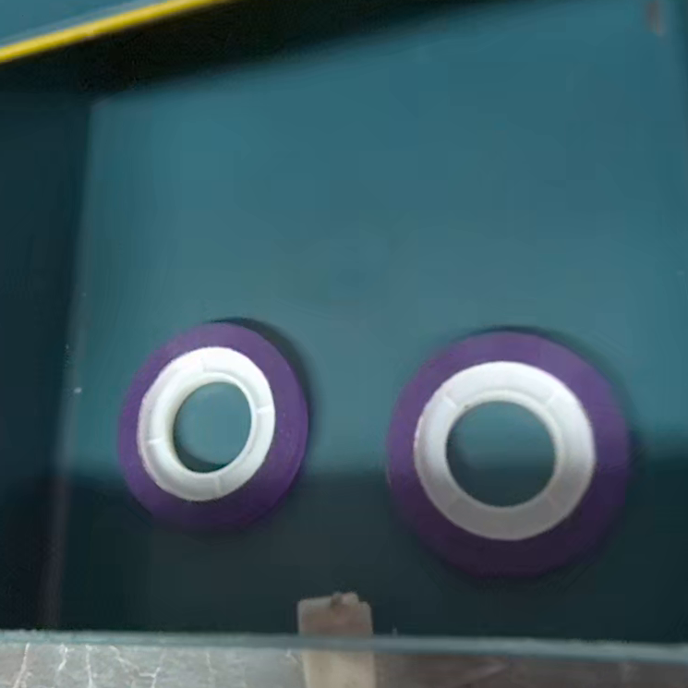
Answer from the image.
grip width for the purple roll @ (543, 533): 5.5 cm
